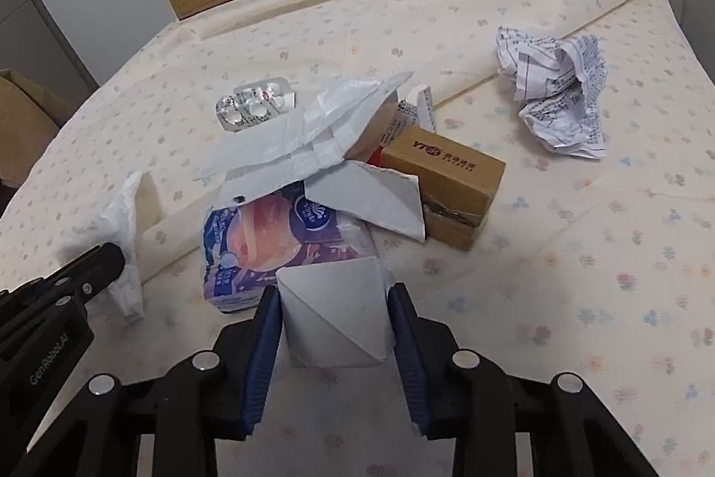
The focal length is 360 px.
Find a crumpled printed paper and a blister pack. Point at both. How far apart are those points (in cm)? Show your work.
Crumpled printed paper: pixel (556, 89), depth: about 14.1 cm
Blister pack: pixel (254, 101), depth: about 21.7 cm
Gap in the image plane: about 15.6 cm
Depth gap = 21.7 - 14.1 = 7.6 cm
Total distance = sqrt(gap in the image plane^2 + depth gap^2) = sqrt(15.6^2 + 7.6^2) = 17.4 cm
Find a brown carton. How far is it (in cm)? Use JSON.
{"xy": [443, 173], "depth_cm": 12.4}
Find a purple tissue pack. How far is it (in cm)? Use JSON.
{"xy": [273, 244], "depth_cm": 15.3}
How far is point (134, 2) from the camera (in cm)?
102.7
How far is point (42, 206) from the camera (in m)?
0.276
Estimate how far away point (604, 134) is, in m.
0.158
